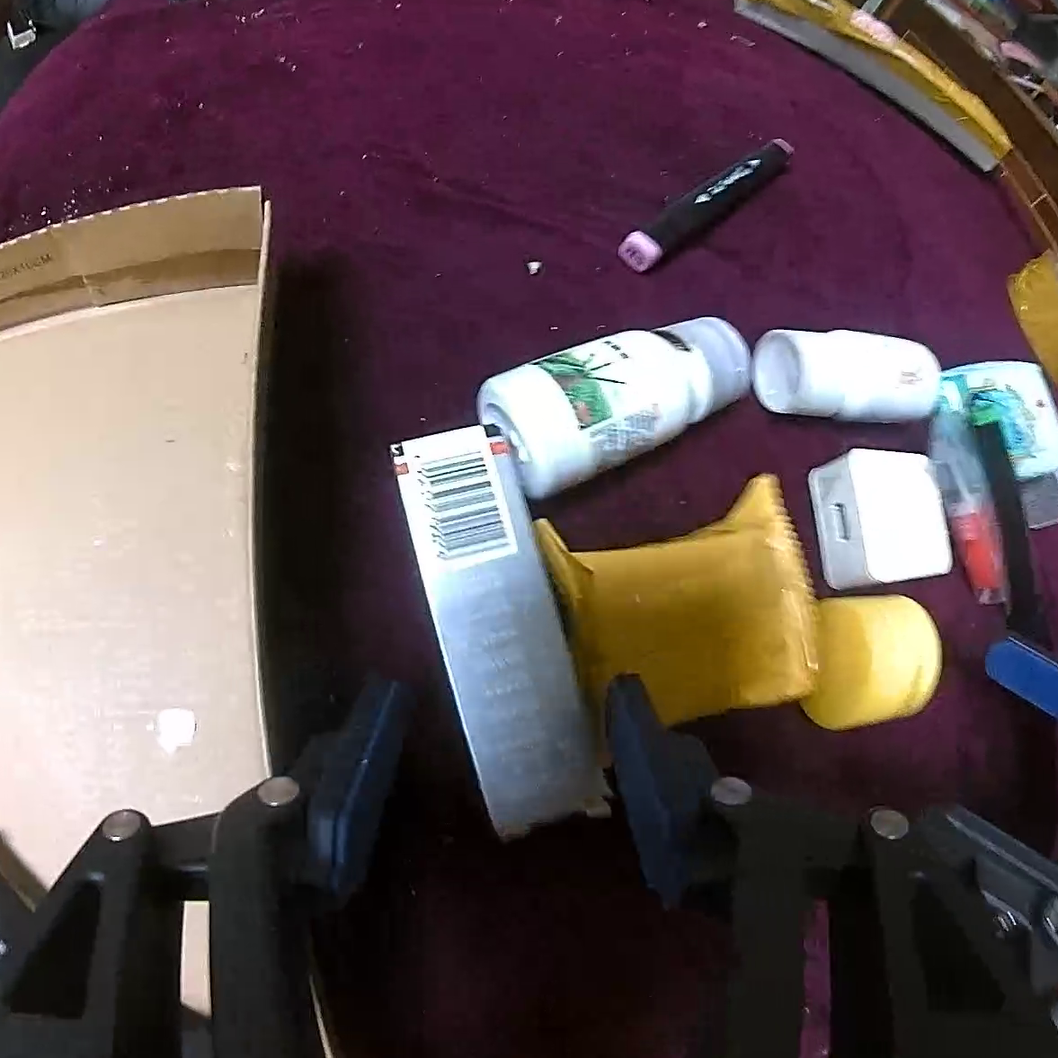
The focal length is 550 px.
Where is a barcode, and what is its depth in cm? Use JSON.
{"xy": [465, 505], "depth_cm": 12.8}
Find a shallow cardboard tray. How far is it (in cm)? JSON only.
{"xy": [62, 292], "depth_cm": 13.2}
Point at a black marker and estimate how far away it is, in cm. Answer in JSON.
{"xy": [709, 202], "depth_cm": 18.9}
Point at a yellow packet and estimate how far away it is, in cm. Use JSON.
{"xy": [691, 617], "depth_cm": 13.4}
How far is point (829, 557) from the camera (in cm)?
17.6
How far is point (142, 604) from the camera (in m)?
0.131
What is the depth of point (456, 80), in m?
0.202
